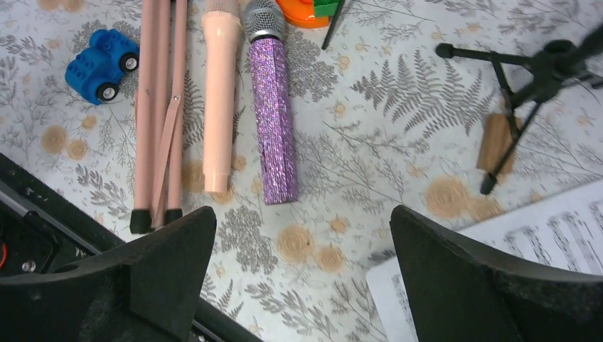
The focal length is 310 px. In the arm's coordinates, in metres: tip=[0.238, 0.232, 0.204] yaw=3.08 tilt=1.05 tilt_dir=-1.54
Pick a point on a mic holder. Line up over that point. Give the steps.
Mic holder: pixel (555, 67)
Where the gripper would land: (333, 221)
Error right in the picture ≈ 0.187 m
Error up in the picture ≈ 0.119 m
Picture right, in the arm's axes = (cos(yaw), sin(yaw)) = (cos(3.08), sin(3.08)) = (-0.998, 0.062)
Picture up, in the arm's axes = (-sin(yaw), cos(yaw)) = (-0.062, -0.998)
Move = error right * picture right + error up * picture up = 0.187 * (-0.998, 0.062) + 0.119 * (-0.062, -0.998) = (-0.194, -0.107) m
New position = tip + move = (0.238, 0.232) + (-0.194, -0.107) = (0.044, 0.125) m
Length of the move = sqrt((-0.194)^2 + (-0.107)^2) = 0.222 m
Lined up to begin with (within 0.02 m)? 0.222 >= 0.02, so no
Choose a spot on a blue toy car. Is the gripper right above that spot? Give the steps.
Blue toy car: pixel (101, 64)
Where the gripper would land: (333, 221)
Error right in the picture ≈ -0.280 m
Error up in the picture ≈ 0.191 m
Picture right, in the arm's axes = (cos(yaw), sin(yaw)) = (cos(3.08), sin(3.08)) = (-0.998, 0.062)
Picture up, in the arm's axes = (-sin(yaw), cos(yaw)) = (-0.062, -0.998)
Move = error right * picture right + error up * picture up = -0.280 * (-0.998, 0.062) + 0.191 * (-0.062, -0.998) = (0.268, -0.208) m
New position = tip + move = (0.238, 0.232) + (0.268, -0.208) = (0.506, 0.024) m
Length of the move = sqrt(0.268^2 + (-0.208)^2) = 0.339 m
Lined up (within 0.02 m)? 0.339 >= 0.02, so no
